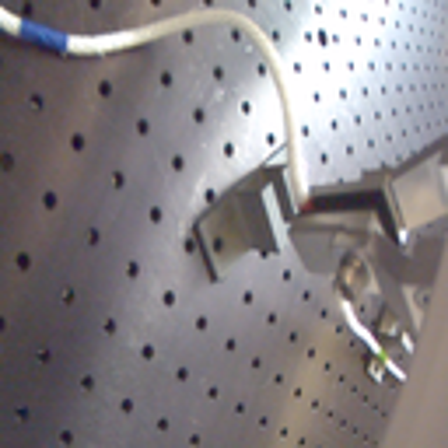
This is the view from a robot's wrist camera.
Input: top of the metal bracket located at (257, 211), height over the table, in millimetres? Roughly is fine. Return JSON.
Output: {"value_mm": 27}
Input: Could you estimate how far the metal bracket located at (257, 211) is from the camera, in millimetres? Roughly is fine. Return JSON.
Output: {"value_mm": 207}
